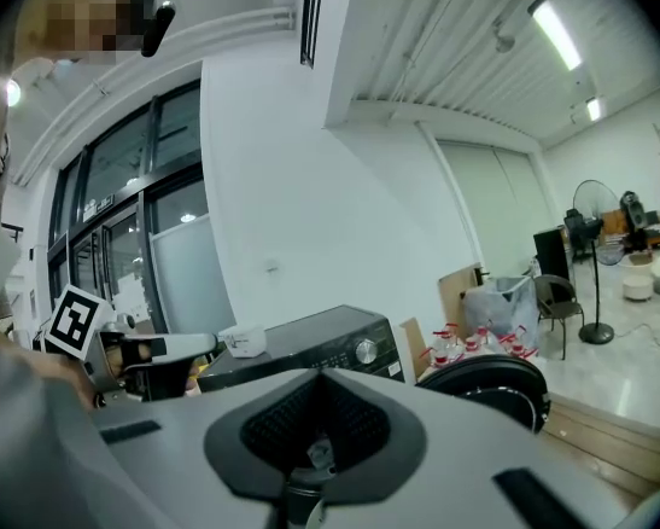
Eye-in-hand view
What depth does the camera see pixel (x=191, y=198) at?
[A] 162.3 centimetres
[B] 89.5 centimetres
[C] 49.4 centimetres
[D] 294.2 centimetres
[A] 162.3 centimetres
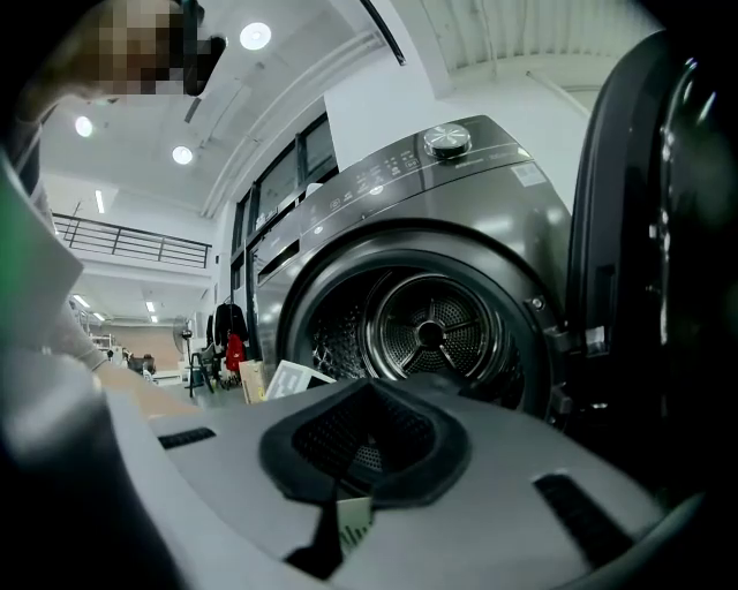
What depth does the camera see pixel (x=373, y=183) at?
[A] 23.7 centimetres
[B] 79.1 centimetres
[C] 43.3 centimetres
[A] 23.7 centimetres
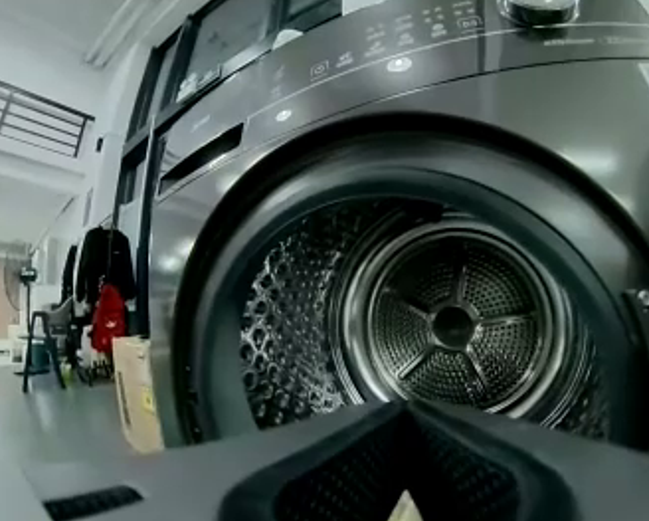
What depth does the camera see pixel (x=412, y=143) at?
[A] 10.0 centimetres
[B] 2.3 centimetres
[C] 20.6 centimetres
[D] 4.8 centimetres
[C] 20.6 centimetres
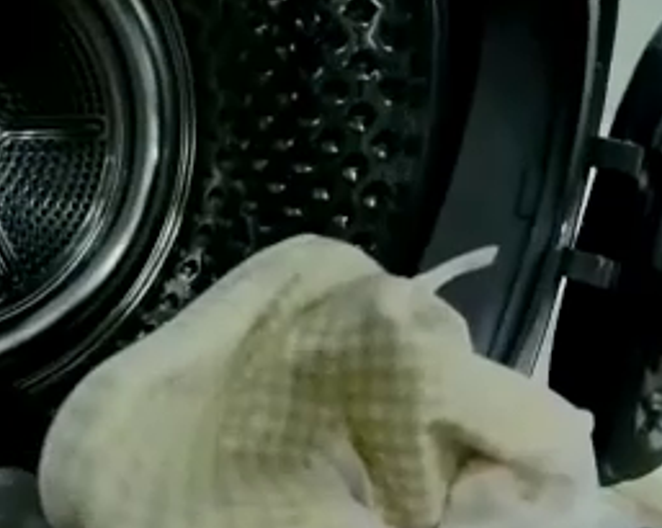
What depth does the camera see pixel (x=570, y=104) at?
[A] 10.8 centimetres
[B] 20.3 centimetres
[B] 20.3 centimetres
